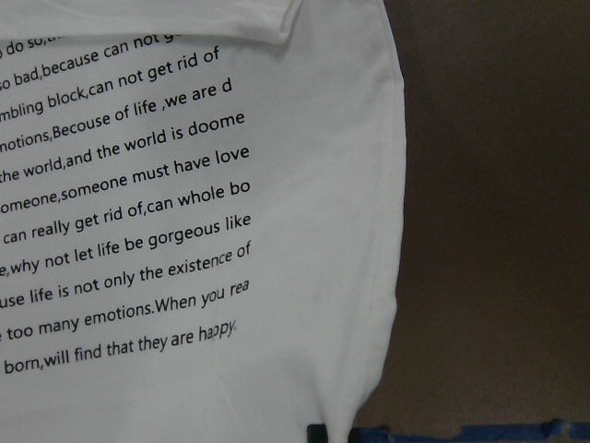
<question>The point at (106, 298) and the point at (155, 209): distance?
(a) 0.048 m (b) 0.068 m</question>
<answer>(b) 0.068 m</answer>
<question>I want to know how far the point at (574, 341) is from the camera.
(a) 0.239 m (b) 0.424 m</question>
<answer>(a) 0.239 m</answer>
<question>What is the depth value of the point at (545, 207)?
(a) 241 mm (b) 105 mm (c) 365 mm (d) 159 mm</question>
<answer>(a) 241 mm</answer>
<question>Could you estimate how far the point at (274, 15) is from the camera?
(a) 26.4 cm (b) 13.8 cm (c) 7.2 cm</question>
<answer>(a) 26.4 cm</answer>
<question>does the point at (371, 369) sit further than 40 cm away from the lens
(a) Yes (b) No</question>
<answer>(b) No</answer>
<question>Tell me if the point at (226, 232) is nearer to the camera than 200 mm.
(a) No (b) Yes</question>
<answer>(a) No</answer>
